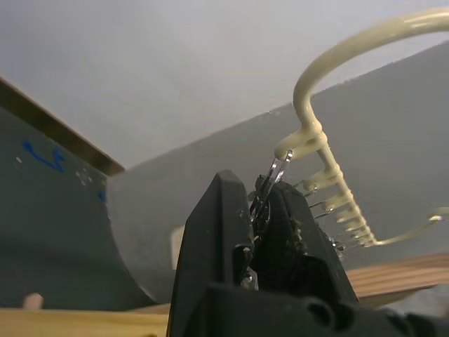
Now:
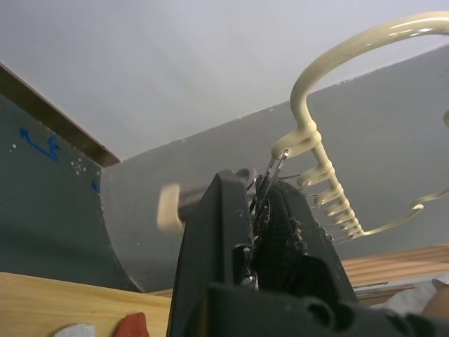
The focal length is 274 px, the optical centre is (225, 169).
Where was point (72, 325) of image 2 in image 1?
out of view
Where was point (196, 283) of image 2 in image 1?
on the gripper
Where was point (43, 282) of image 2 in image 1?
[51, 312]
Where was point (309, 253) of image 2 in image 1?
on the gripper
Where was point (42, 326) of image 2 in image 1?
out of view
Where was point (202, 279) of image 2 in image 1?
on the gripper
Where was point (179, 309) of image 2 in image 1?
on the gripper
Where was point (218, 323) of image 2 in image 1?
on the gripper
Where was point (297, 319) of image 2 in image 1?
on the gripper
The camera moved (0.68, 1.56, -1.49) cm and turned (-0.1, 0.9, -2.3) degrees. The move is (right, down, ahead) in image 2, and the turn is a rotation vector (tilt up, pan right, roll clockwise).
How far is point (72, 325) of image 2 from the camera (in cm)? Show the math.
In image 1: out of view, so can't triangulate
Depth ≈ 26.6 cm
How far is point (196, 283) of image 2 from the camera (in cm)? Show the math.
In image 1: it moves with the camera, so can't triangulate
Depth ≈ 6.1 cm
